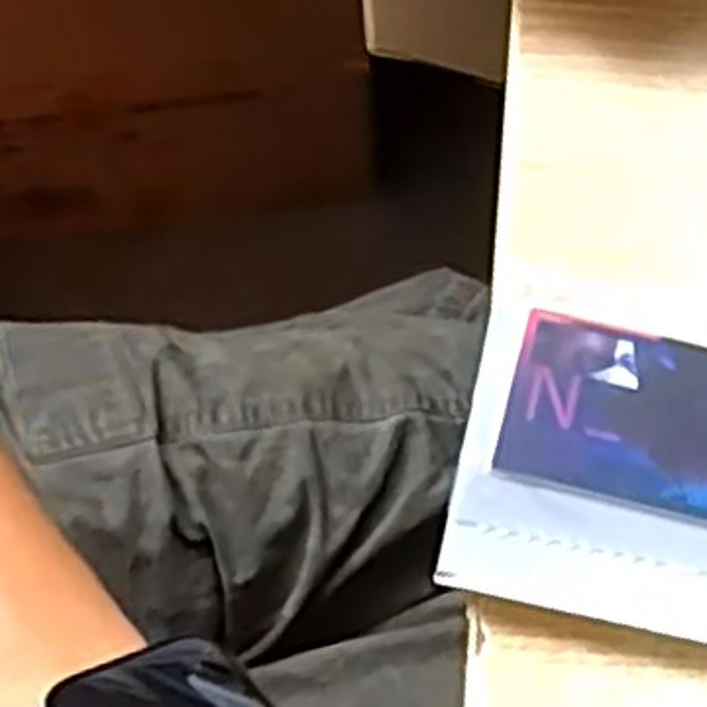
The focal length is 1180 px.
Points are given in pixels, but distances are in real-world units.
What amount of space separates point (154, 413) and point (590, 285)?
228 millimetres

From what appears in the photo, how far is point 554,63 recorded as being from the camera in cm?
35.4

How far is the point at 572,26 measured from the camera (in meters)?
0.358

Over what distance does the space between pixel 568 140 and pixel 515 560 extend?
0.123 meters

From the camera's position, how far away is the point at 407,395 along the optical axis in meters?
0.514

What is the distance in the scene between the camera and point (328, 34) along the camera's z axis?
2.750 feet

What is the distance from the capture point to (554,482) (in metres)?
0.324

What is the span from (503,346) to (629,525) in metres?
0.059

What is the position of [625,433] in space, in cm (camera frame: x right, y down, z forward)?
(7.5, 2.2, 32.3)

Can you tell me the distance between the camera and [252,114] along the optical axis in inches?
37.09

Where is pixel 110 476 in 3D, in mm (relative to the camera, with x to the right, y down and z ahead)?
(-94, 47, 495)

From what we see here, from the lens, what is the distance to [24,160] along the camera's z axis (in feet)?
3.232

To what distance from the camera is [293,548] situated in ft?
1.635

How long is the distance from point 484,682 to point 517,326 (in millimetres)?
94

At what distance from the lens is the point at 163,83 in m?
0.893

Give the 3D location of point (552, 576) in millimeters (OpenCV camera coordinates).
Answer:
(54, 59, 320)

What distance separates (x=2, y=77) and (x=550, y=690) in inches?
27.39

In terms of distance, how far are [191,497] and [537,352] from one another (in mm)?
212
